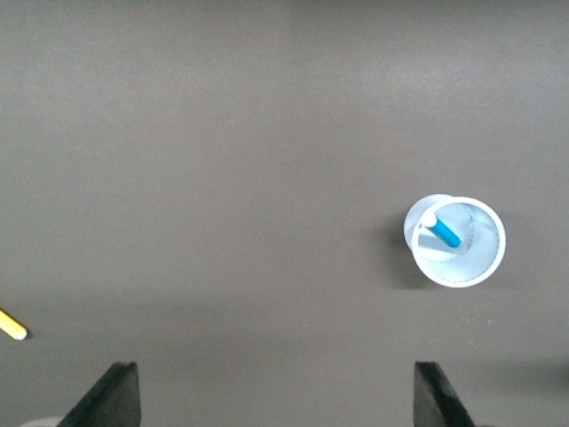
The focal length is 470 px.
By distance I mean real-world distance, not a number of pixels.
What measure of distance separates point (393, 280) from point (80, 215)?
0.396 metres

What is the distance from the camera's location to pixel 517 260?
548 mm

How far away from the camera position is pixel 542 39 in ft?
1.692

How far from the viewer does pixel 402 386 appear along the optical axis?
580mm

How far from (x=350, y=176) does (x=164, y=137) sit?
22.8 cm

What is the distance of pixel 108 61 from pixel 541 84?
50.6 centimetres

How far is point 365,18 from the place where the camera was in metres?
0.532

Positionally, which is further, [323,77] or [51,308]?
[51,308]

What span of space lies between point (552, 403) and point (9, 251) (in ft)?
2.327

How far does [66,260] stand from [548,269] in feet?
1.950

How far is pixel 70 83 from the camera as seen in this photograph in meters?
0.574

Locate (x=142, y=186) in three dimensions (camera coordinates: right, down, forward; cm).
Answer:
(-17.4, -3.4, 58.1)

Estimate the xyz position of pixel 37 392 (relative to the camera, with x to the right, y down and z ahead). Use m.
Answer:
(-0.329, 0.238, 0.630)

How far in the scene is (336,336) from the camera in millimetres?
581

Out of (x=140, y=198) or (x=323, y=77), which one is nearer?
(x=323, y=77)

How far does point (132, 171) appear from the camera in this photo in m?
0.580

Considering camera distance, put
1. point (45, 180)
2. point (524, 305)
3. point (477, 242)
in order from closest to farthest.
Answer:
1. point (477, 242)
2. point (524, 305)
3. point (45, 180)

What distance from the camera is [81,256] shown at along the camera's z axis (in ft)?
1.968

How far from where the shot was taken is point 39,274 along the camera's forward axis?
1.996 feet

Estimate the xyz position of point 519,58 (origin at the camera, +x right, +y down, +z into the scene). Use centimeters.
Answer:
(26.7, -17.5, 52.1)

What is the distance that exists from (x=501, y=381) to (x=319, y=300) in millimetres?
246

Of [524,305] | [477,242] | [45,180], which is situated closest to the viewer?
[477,242]

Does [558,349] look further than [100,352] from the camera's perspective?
No
